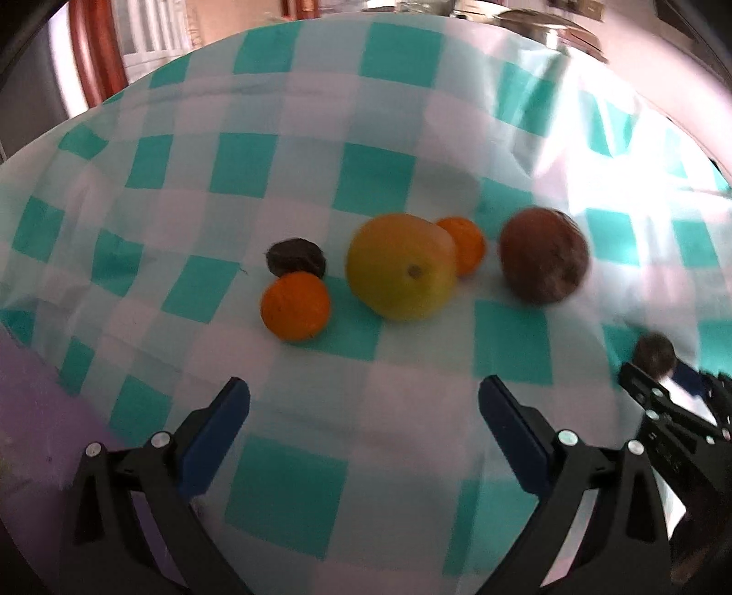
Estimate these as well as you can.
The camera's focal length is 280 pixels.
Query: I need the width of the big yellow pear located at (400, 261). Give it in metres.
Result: 0.053 metres
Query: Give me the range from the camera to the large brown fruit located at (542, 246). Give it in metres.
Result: 0.134 metres
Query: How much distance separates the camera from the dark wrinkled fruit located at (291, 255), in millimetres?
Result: 154 millimetres
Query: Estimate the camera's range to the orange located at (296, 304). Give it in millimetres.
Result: 135 millimetres
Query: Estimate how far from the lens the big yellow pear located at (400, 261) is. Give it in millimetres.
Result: 122 millimetres
